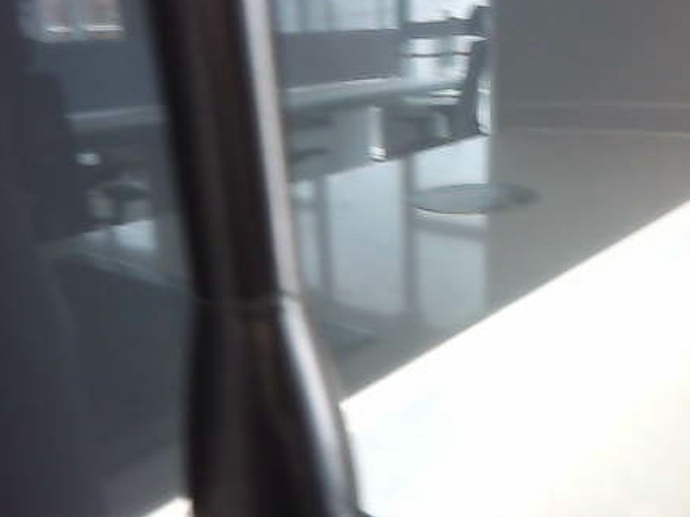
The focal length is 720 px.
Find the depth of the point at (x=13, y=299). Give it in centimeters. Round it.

Around 20 cm.

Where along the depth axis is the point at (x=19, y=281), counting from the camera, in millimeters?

The point at (x=19, y=281) sits about 203 mm away.

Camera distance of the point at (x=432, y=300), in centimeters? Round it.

Estimated at 34 cm.

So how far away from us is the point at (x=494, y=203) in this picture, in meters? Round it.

0.37 m or so.

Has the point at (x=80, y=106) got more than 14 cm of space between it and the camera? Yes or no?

yes

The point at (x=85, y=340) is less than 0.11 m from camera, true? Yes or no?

no

